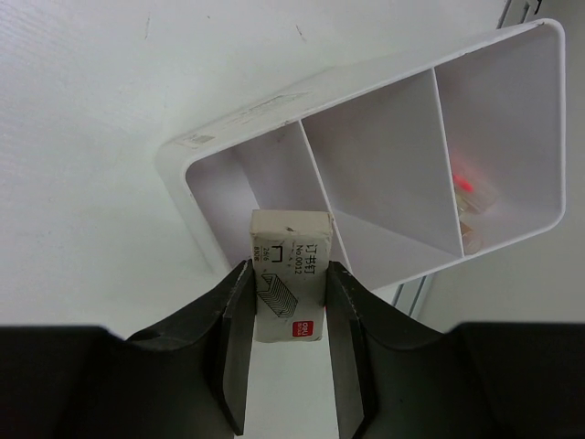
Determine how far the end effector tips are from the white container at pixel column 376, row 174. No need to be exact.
approx. 8 centimeters
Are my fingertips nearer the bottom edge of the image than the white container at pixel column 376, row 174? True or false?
true
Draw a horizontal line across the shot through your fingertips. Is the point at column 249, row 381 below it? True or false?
true
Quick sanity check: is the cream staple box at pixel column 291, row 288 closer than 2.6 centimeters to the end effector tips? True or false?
true
